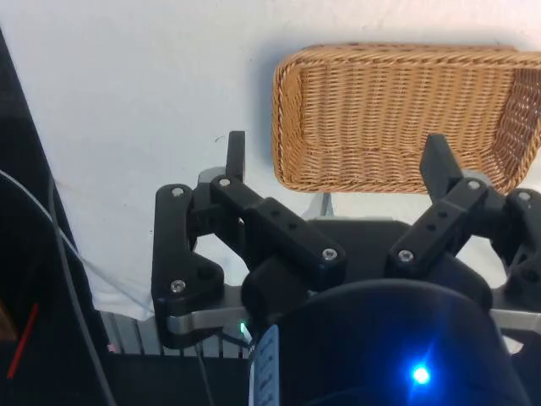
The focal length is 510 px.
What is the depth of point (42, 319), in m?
1.18
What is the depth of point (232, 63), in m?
0.58
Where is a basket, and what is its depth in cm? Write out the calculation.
Pixel: (398, 114)
Opposite edges: (406, 44), (406, 192)
Size in the image = 192 - 44 = 148 px
Real size: about 18.0 cm
Distance from the camera = focal length * real size / size in the image = 510 * 18.0 / 148 = 62.0 cm
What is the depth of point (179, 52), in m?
0.58
